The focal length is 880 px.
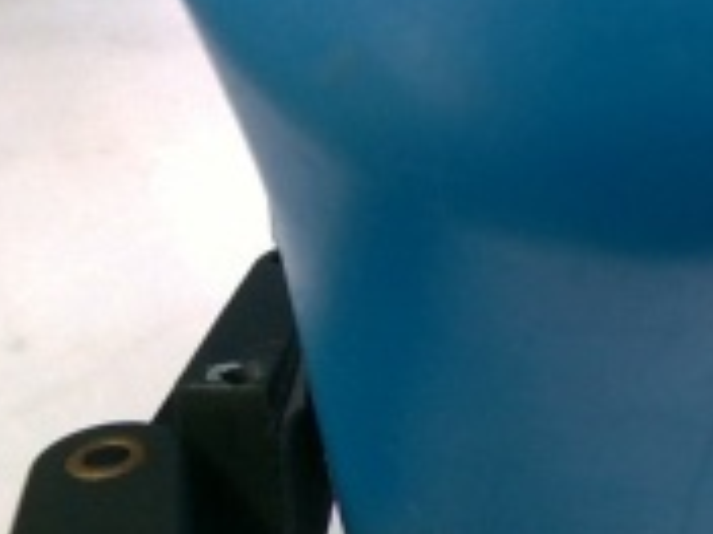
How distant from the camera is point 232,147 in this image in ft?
1.048

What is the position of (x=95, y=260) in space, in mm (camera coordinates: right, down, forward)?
(-81, -2, 289)

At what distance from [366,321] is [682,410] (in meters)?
0.019

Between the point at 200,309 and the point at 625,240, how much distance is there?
0.238m

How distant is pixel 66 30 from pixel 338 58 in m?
0.367

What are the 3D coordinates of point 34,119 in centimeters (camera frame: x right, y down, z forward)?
(-11.7, -5.5, 34.0)

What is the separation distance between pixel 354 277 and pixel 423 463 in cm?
1.7

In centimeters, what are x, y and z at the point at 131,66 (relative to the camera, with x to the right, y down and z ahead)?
(-8.7, -7.9, 35.7)

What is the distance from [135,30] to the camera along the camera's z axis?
0.374 m

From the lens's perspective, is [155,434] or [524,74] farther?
[155,434]

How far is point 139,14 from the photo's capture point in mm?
382

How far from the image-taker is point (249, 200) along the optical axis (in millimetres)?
301

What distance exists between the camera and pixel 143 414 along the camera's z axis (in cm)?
24.8

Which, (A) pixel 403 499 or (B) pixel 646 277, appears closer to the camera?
(B) pixel 646 277

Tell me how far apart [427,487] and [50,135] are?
301mm

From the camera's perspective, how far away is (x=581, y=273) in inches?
1.69

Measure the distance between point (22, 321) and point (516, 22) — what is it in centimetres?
26.1

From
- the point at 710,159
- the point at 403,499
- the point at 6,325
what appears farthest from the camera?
the point at 6,325

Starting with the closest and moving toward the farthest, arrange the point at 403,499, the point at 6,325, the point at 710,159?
the point at 710,159 < the point at 403,499 < the point at 6,325

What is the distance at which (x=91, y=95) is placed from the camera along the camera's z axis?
0.347m

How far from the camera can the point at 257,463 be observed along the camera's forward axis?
0.251 feet

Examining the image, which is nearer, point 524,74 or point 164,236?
point 524,74

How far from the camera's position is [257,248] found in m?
0.285
